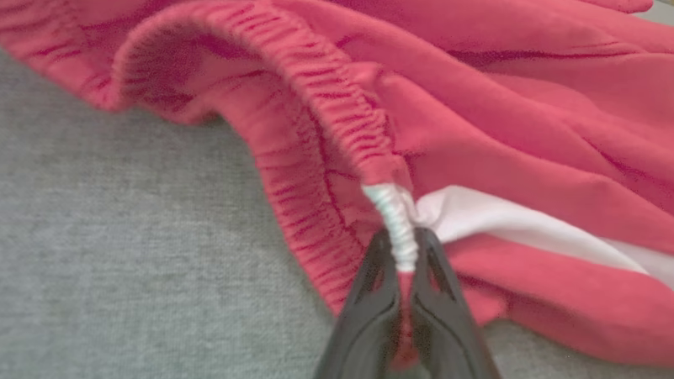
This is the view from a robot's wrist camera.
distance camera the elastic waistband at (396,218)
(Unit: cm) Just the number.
9.2

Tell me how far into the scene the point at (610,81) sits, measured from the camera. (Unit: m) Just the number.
0.152

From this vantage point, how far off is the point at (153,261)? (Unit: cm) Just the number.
10.2

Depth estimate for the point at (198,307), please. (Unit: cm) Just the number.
9.7

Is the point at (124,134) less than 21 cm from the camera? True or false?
True.

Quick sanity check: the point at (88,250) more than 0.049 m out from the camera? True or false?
True.

